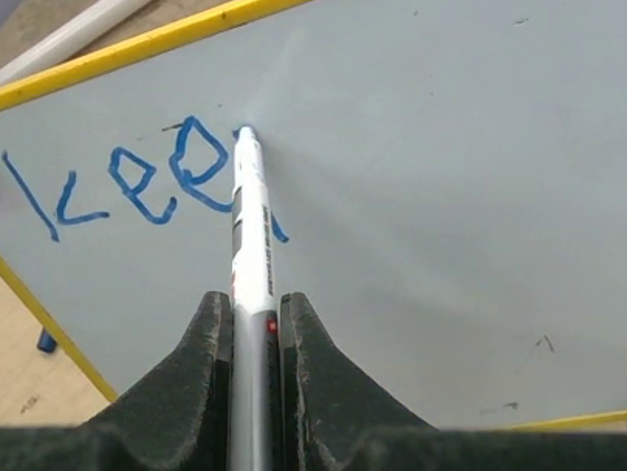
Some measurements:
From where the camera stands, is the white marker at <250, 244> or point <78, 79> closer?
the white marker at <250, 244>
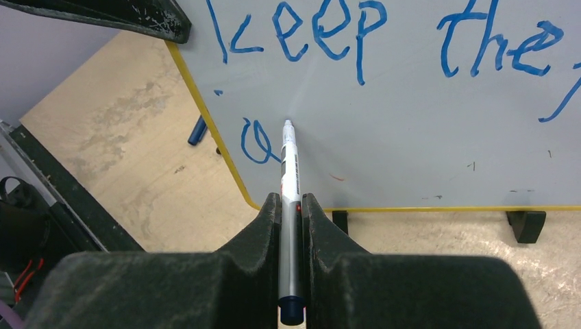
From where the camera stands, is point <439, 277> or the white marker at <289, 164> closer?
point <439, 277>
